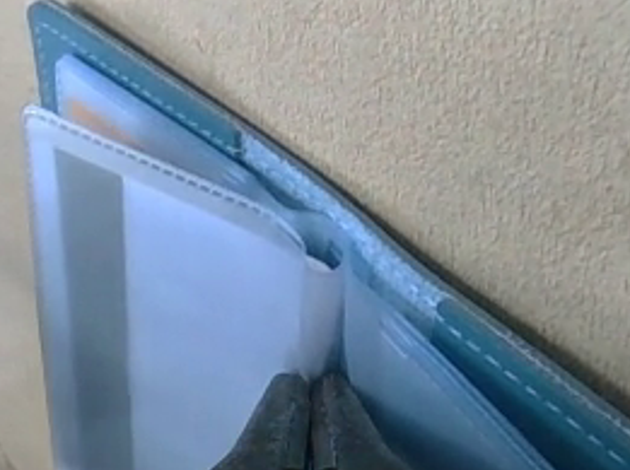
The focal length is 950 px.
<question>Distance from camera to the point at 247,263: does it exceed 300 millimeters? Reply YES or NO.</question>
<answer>NO</answer>
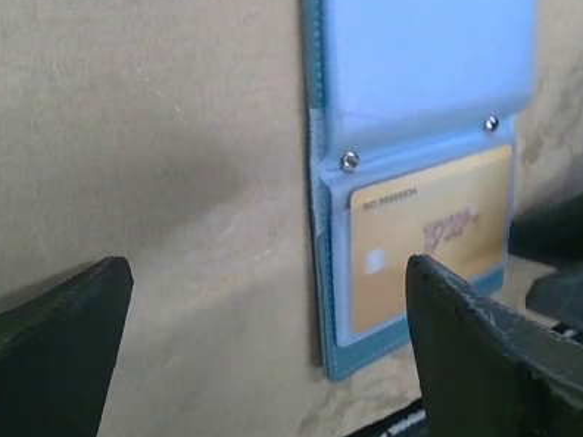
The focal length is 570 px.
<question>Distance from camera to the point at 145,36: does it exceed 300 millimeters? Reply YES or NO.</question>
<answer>NO</answer>
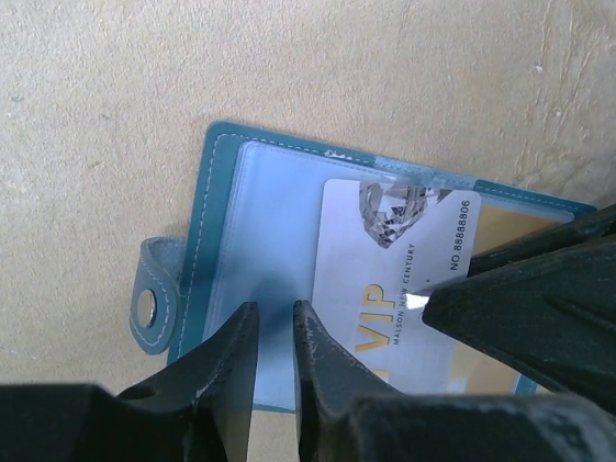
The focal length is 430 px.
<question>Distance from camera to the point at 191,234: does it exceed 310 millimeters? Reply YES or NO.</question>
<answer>NO</answer>
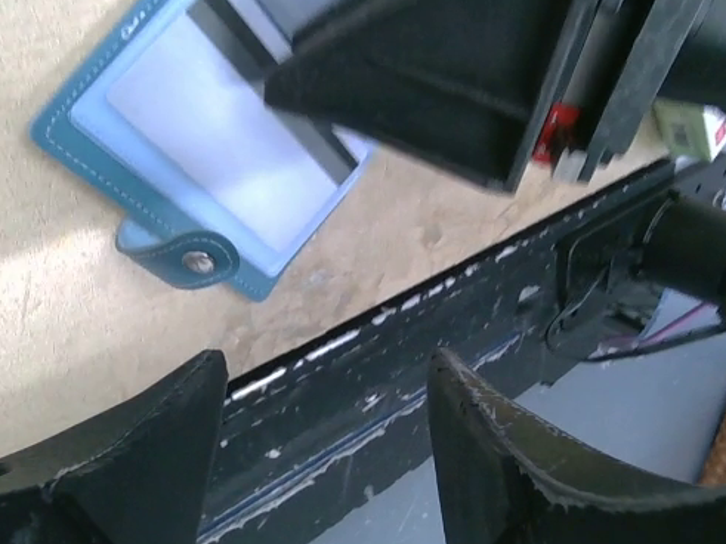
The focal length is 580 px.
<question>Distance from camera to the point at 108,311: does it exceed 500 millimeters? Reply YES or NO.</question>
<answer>NO</answer>
